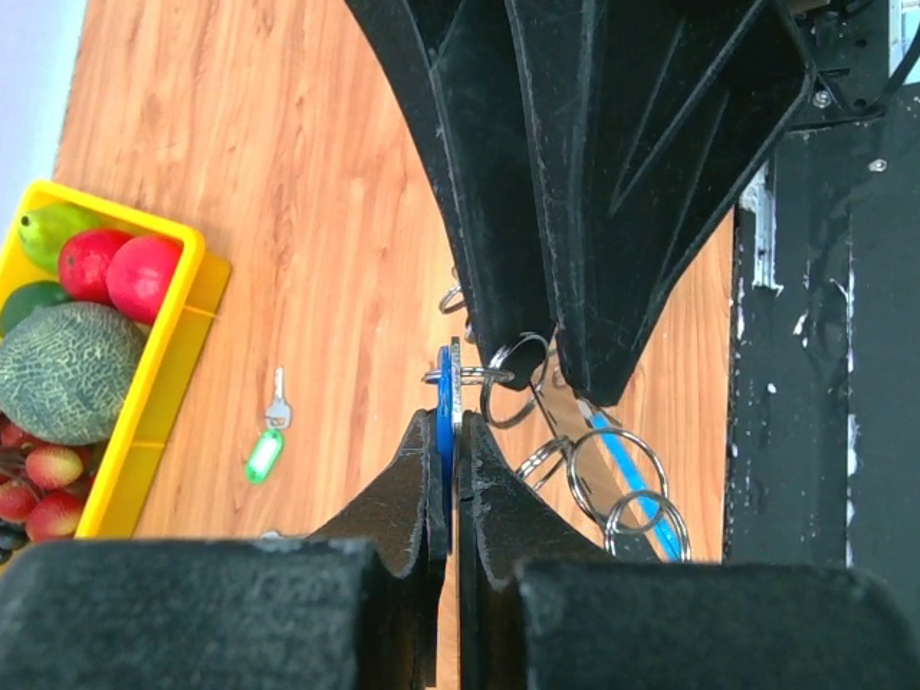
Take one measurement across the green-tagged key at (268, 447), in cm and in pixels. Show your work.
Actual size ~ 4.9 cm
Opposite edges: (250, 481), (278, 430)
Apparent size = sqrt((278 - 250)**2 + (481 - 430)**2) = 58 px
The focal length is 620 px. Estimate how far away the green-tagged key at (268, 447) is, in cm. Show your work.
Distance from the camera = focal length * actual size / apparent size = 620 * 4.9 / 58 = 52.4 cm
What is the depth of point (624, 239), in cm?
11.5
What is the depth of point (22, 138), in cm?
68.3
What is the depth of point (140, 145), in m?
0.645
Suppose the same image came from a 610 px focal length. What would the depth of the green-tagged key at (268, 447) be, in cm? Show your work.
Distance from the camera = focal length * actual size / apparent size = 610 * 4.9 / 58 = 51.5 cm
